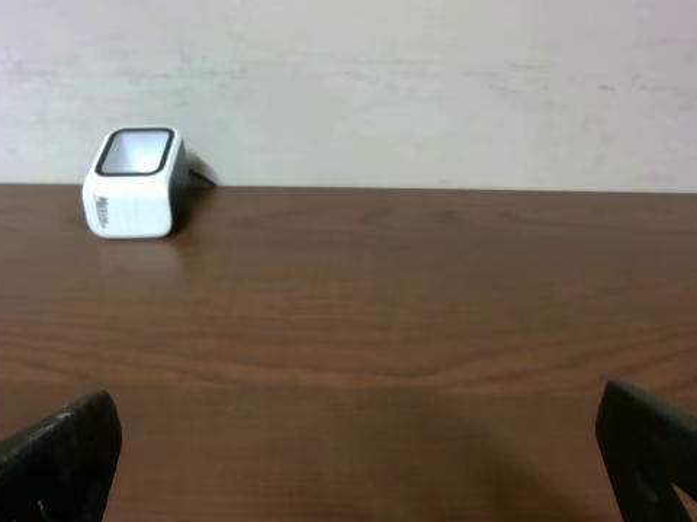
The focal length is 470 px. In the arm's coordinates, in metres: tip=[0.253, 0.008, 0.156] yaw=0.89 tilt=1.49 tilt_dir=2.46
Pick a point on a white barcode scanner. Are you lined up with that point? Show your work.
White barcode scanner: pixel (135, 187)
Spot straight below the gripper: below the picture
Error right in the picture ≈ -0.216 m
Error up in the picture ≈ 0.375 m
Picture right, in the arm's axes = (cos(yaw), sin(yaw)) = (cos(0.89), sin(0.89)) = (0.629, 0.777)
Picture up, in the arm's axes = (-sin(yaw), cos(yaw)) = (-0.777, 0.629)
Move = error right · picture right + error up · picture up = -0.216 · (0.629, 0.777) + 0.375 · (-0.777, 0.629) = (-0.427, 0.068) m
Goal = tip + move = (0.253, 0.008) + (-0.427, 0.068) = (-0.174, 0.076) m
Length of the move = √((-0.427)² + 0.068²) = 0.432 m
Lined up (within 0.02 m)? 0.432 ≥ 0.02, so no
